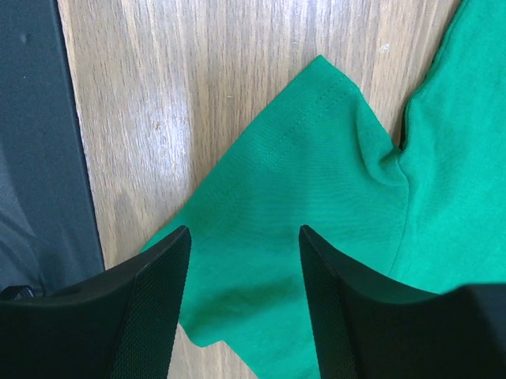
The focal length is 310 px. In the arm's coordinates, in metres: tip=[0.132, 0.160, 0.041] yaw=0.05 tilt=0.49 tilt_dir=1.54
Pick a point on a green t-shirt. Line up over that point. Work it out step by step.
Green t-shirt: at (417, 211)
Where the gripper would land: (243, 210)
Error right in the picture ~ 0.096 m
Error up in the picture ~ -0.002 m
Picture right, in the arm's axes = (cos(yaw), sin(yaw)) = (cos(0.05), sin(0.05)) = (0.999, 0.050)
Picture up, in the arm's axes = (-sin(yaw), cos(yaw)) = (-0.050, 0.999)
Move = error right * picture right + error up * picture up = 0.096 * (0.999, 0.050) + (-0.002) * (-0.050, 0.999) = (0.096, 0.003) m
Goal = tip + move = (0.132, 0.160) + (0.096, 0.003) = (0.228, 0.163) m
Length of the move = sqrt(0.096**2 + 0.003**2) = 0.096 m
Lined up to begin with (within 0.02 m)? 0.096 >= 0.02, so no
